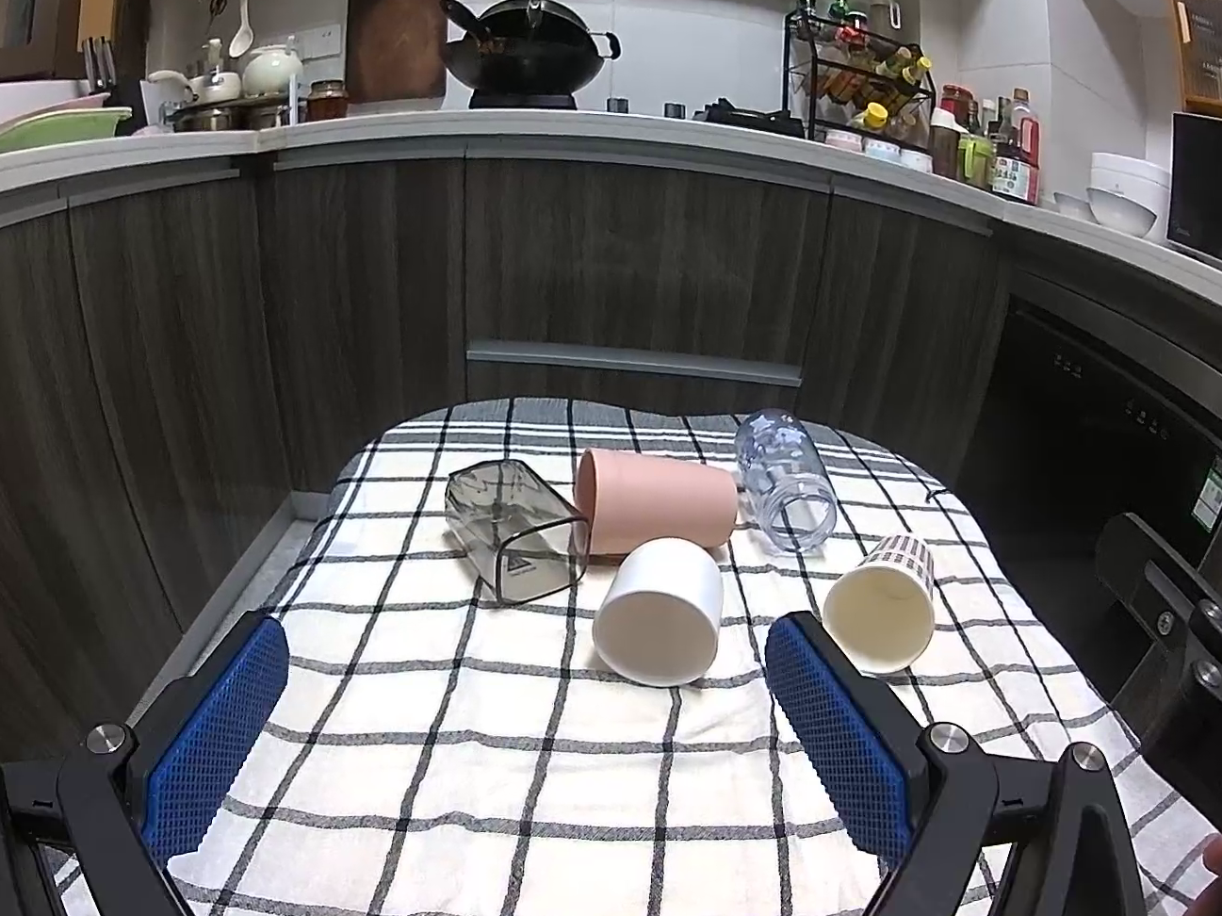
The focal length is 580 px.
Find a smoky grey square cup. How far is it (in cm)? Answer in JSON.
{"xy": [515, 534], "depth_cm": 36.4}
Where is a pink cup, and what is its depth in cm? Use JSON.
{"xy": [657, 501], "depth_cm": 37.2}
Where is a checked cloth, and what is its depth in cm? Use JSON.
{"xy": [496, 831], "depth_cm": 21.8}
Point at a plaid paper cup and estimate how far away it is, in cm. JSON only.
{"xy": [883, 600], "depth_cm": 28.8}
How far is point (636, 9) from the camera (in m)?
1.09
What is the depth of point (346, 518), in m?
0.43
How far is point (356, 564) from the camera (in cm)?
38.2
